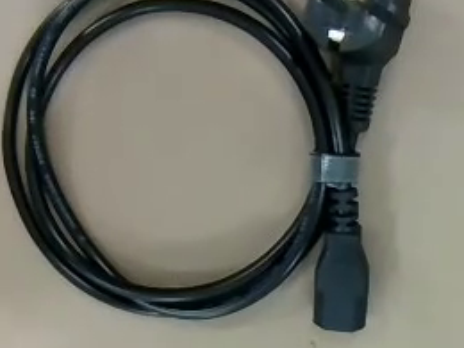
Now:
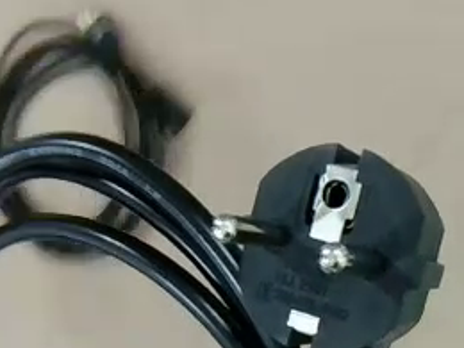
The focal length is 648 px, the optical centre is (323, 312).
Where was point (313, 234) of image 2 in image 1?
moved
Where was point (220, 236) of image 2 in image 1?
moved
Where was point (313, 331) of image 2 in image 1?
moved
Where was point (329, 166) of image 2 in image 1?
moved
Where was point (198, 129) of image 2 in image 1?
out of view
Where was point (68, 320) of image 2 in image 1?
out of view
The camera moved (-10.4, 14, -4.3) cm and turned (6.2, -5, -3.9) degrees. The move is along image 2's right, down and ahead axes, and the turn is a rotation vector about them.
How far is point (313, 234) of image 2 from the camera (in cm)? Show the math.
Match in image 1: it moved, so can't triangulate
Estimated depth ≈ 11.3 cm
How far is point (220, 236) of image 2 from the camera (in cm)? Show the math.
Match in image 1: it moved, so can't triangulate
Estimated depth ≈ 12.0 cm
